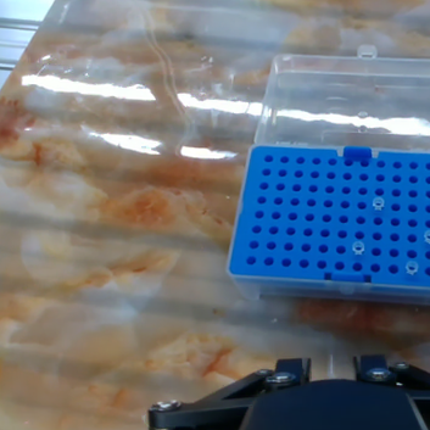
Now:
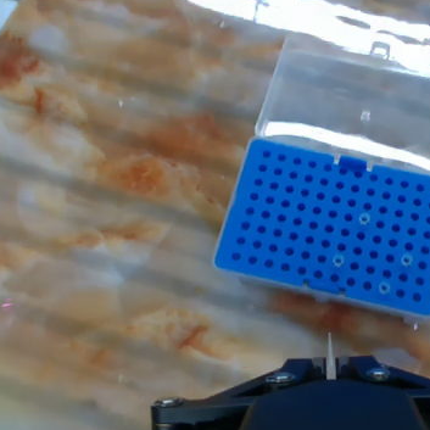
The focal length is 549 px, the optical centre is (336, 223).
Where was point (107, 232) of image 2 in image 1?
[116, 268]
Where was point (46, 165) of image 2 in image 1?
[48, 212]
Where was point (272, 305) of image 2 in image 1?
[296, 316]
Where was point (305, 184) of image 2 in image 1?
[311, 180]
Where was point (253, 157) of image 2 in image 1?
[256, 163]
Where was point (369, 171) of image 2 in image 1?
[375, 158]
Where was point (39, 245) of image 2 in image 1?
[46, 291]
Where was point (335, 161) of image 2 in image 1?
[339, 153]
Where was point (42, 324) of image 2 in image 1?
[54, 371]
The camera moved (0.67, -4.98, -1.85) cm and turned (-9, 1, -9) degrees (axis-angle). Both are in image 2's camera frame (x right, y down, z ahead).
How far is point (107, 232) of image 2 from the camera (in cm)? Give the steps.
Match in image 1: (116, 268)
Lens distortion: small
With the camera's turn undone = (116, 268) rotated by (9, -1, 9) degrees = (106, 146)
Shift in y = 146 - 232 = -86 px
Pixels from centre = 146 - 223 = -77 px
Depth = (focal length * move down - pixels from centre * move ahead) / shift = (549 * (-4.98) - (-77) * (-1.85)) / (-86) = (-2734.02 - 142.45) / (-86) = -2876.47 / (-86) = 33.4 cm
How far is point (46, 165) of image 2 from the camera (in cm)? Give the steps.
Match in image 1: (48, 212)
Lens distortion: small
With the camera's turn undone = (48, 212) rotated by (9, -1, 9) degrees = (41, 77)
Shift in y = 77 - 165 = -88 px
Pixels from centre = 77 - 223 = -146 px
Depth = (focal length * move down - pixels from centre * move ahead) / shift = (549 * (-4.98) - (-146) * (-1.85)) / (-88) = (-2734.02 - 270.1) / (-88) = -3004.12 / (-88) = 34.1 cm
